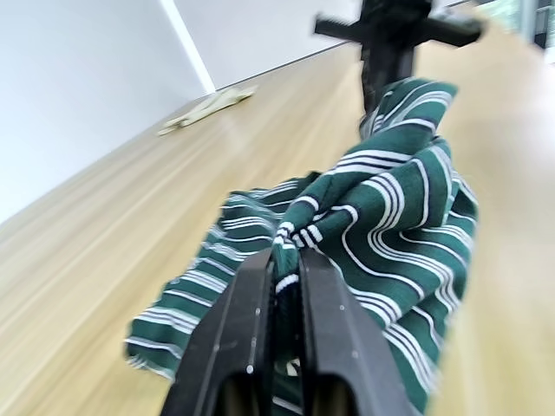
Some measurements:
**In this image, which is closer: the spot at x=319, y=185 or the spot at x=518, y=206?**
spot at x=319, y=185

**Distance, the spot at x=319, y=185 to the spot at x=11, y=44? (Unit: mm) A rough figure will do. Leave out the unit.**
875

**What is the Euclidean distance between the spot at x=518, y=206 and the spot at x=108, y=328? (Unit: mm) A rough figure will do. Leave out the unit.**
326

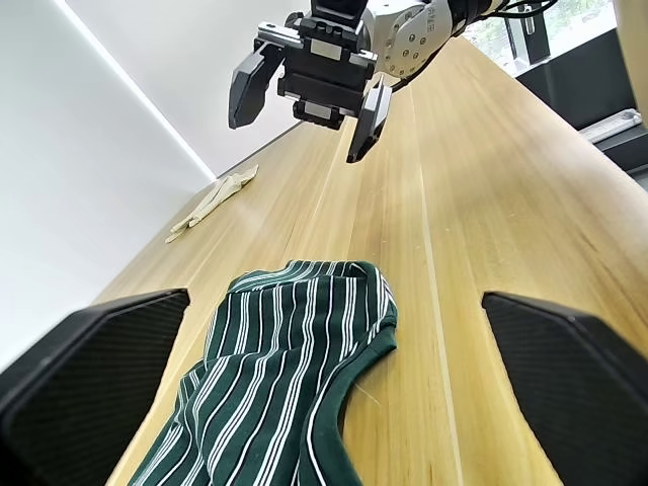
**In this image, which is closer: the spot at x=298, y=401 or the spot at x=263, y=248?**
spot at x=298, y=401

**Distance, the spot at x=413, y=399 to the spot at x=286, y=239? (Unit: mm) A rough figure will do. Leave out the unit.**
295

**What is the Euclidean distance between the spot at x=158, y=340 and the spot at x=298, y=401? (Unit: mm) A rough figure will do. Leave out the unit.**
163

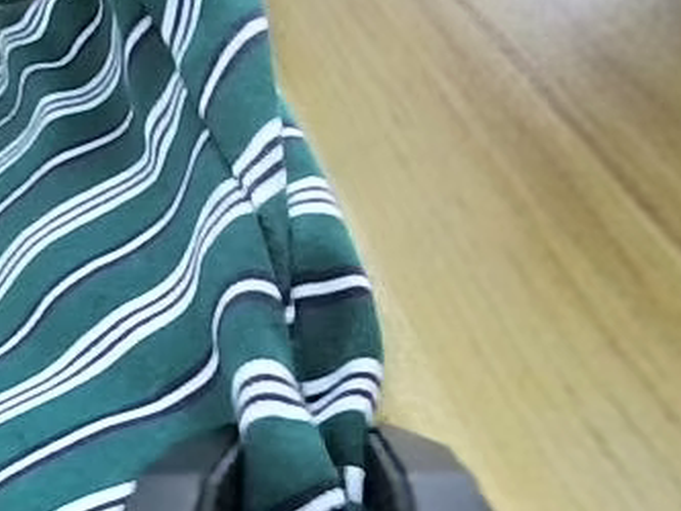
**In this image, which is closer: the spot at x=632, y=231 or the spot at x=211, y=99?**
spot at x=632, y=231

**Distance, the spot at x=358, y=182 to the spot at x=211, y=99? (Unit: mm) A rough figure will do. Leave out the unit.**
37

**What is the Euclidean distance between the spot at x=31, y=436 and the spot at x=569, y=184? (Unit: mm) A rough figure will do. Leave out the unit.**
102

